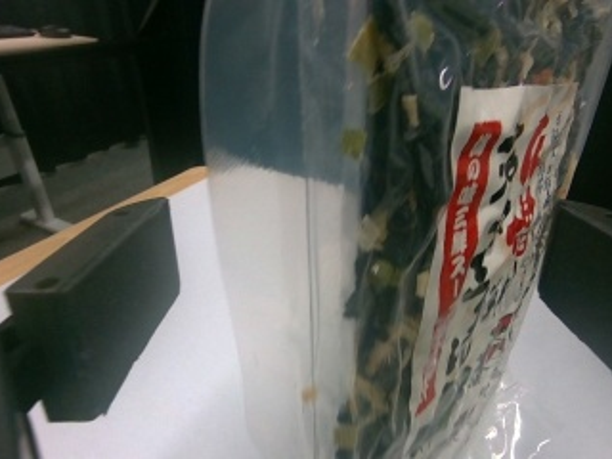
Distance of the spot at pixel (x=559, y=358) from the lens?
0.31 meters from the camera.
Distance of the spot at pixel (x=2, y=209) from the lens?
1.92 meters from the camera.
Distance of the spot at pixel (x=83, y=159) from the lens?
2.34 meters from the camera.
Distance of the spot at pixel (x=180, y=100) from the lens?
1.42 meters from the camera.
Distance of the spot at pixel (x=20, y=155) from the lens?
1.61 meters from the camera.
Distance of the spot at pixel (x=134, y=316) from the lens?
0.08 meters from the camera.
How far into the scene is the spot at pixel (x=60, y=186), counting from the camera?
Estimated at 2.11 meters.
